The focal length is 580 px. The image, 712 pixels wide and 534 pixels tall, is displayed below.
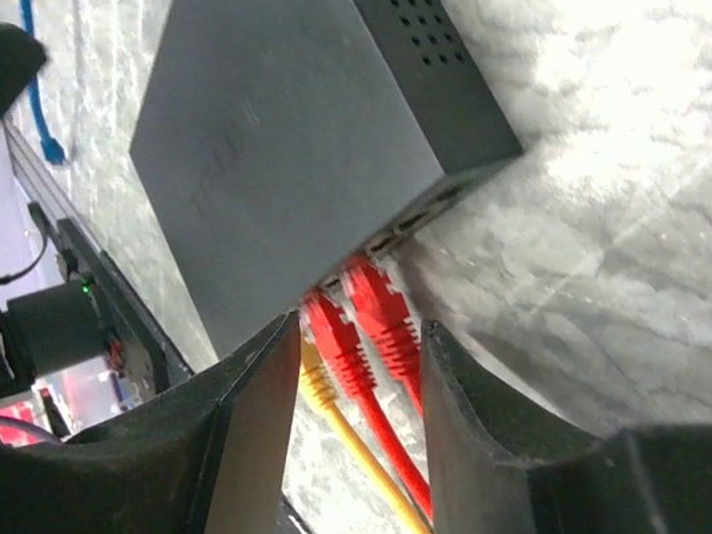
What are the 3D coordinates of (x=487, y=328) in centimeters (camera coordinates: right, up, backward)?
(3.4, -1.6, -14.7)

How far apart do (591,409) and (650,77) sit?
0.238ft

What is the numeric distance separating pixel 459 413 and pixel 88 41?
1.103 ft

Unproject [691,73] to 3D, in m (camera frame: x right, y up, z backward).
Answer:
(0.056, 0.032, -0.093)

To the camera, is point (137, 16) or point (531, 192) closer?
point (531, 192)

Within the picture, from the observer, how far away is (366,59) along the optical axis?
117mm

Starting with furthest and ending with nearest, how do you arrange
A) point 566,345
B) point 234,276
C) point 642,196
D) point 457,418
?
1. point 234,276
2. point 566,345
3. point 642,196
4. point 457,418

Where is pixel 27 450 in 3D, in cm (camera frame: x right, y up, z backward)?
(-2.4, -1.3, -4.3)

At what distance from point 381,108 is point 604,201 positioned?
0.158 ft

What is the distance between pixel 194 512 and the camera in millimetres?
69

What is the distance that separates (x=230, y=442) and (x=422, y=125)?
66 mm

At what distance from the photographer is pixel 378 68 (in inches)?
4.50

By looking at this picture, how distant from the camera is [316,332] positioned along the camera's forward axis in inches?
7.13

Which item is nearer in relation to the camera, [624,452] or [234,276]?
[624,452]

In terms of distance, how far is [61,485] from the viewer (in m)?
0.046

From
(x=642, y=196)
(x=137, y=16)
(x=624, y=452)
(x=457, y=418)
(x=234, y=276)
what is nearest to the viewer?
(x=624, y=452)

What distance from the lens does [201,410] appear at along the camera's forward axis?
0.086 meters

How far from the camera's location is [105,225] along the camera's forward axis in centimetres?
42.1

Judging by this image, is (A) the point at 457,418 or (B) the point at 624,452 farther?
(A) the point at 457,418

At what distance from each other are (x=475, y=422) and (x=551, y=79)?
7.1cm

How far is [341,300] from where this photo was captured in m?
0.183

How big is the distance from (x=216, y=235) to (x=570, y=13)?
5.36 inches

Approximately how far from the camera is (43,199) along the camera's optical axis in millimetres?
572
